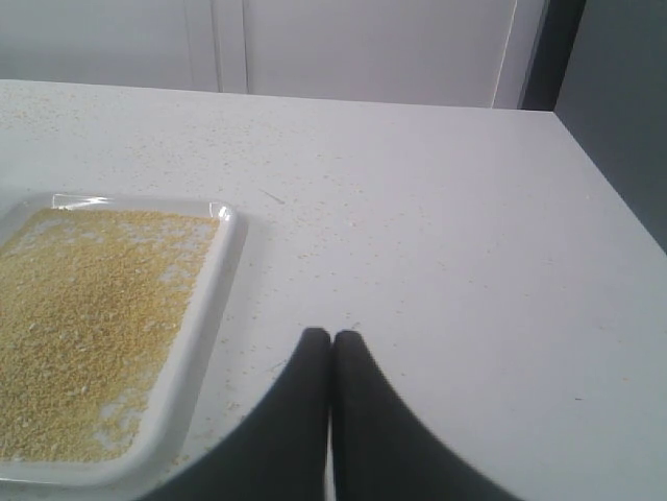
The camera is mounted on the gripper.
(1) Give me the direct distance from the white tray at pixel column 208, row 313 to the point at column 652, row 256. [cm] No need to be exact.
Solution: 37 centimeters.
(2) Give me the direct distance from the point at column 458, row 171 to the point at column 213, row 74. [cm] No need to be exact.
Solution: 43 centimeters.
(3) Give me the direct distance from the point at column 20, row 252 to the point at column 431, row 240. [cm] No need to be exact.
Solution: 34 centimeters.
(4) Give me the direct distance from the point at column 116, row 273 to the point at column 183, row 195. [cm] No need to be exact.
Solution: 14 centimeters.
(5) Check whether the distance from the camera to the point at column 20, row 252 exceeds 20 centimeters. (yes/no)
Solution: Yes.
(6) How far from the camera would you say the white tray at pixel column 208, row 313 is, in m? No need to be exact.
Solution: 0.37 meters.
